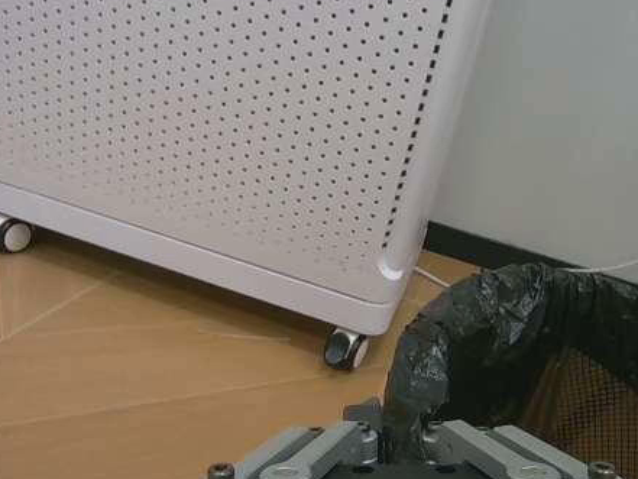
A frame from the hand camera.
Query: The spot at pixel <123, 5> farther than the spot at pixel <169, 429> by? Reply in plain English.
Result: Depth difference is 3.3 inches.
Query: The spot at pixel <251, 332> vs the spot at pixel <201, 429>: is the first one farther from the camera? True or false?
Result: true
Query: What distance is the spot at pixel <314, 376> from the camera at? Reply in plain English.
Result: About 26.7 inches.
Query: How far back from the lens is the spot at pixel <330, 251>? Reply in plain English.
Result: Somewhere near 25.6 inches.
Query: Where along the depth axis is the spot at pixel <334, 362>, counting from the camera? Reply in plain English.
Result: 26.2 inches or so.
